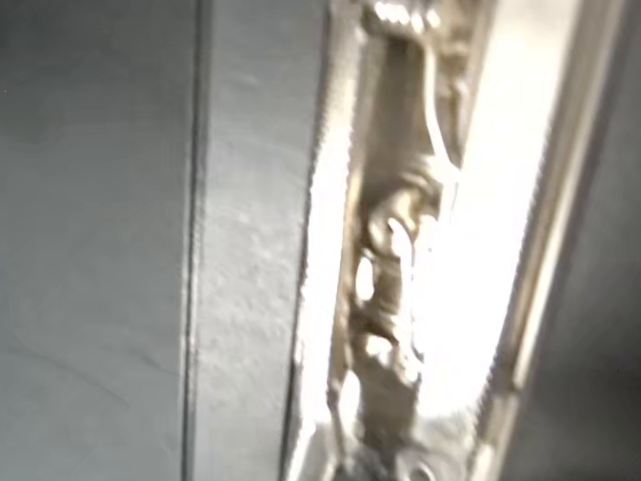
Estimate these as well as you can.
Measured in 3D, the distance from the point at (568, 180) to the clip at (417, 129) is 1.9 centimetres.
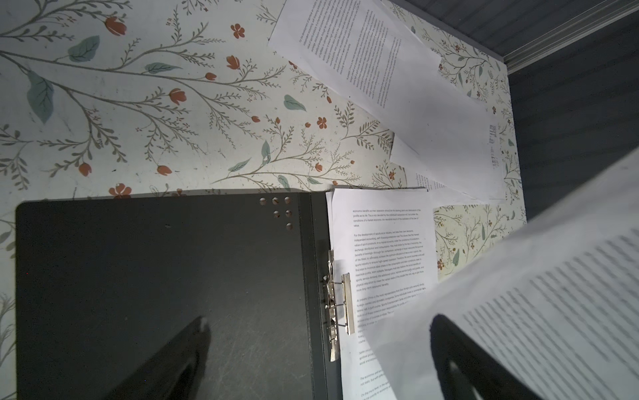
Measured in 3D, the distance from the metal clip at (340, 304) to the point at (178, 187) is 22.0 centimetres.
